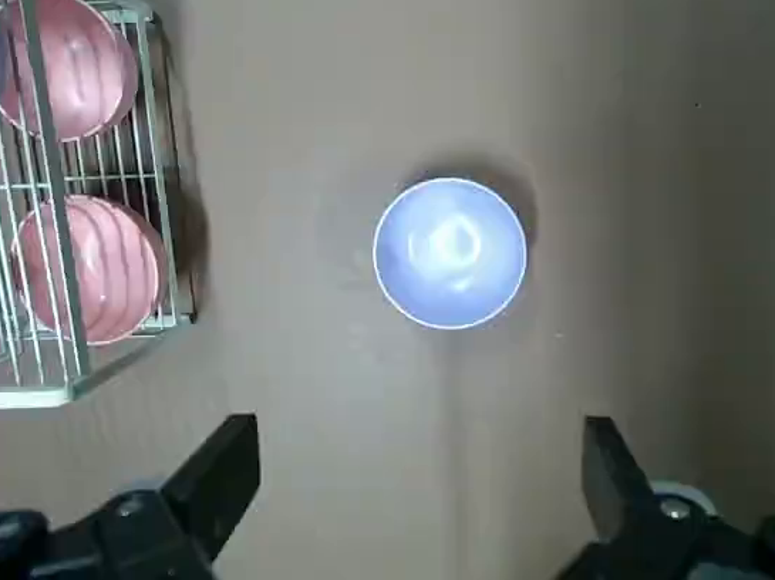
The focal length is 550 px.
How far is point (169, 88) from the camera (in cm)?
51.0
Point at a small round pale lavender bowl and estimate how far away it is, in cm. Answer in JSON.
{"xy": [451, 253], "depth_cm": 51.4}
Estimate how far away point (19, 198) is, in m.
0.521
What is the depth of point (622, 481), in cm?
10.7
